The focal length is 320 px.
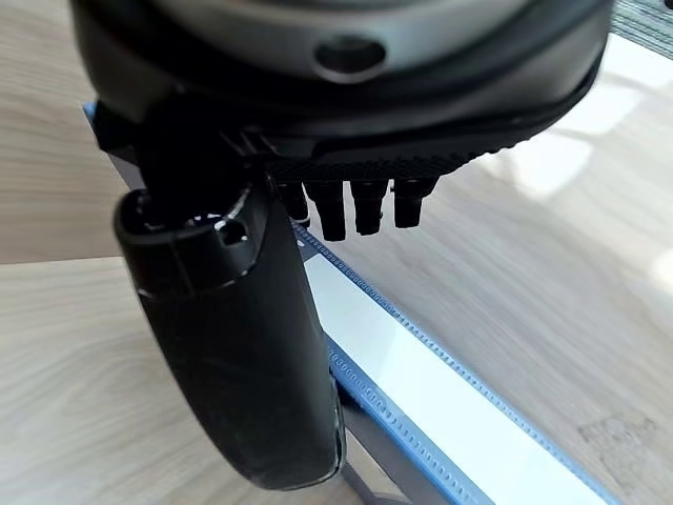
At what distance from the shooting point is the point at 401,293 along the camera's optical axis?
0.840 ft

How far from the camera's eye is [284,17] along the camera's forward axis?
0.041 meters

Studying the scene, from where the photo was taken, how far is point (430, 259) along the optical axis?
0.792 feet

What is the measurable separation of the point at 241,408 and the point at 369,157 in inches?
2.45

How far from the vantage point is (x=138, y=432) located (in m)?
0.223

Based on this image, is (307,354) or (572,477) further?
(572,477)

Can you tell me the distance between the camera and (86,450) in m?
0.203

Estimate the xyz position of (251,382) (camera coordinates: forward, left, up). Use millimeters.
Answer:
(69, 18, -26)

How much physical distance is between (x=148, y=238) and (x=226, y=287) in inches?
0.59

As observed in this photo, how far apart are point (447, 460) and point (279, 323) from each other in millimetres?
69

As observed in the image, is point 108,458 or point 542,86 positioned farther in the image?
point 108,458

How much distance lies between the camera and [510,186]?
0.681ft

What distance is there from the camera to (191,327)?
6.0 cm

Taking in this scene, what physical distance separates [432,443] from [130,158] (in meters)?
0.106

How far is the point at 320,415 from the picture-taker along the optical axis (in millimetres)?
83

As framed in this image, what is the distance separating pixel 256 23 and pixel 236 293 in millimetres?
42

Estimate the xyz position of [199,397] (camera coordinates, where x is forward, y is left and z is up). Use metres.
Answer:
(0.070, 0.030, -0.030)

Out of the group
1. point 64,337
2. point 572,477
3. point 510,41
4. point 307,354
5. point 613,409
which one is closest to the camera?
point 510,41

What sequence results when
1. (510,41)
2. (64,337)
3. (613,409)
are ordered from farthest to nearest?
1. (64,337)
2. (613,409)
3. (510,41)

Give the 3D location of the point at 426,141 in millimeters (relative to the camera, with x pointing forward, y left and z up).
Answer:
(57, -17, 22)

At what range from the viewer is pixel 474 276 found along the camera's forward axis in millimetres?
224

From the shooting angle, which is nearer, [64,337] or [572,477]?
[572,477]
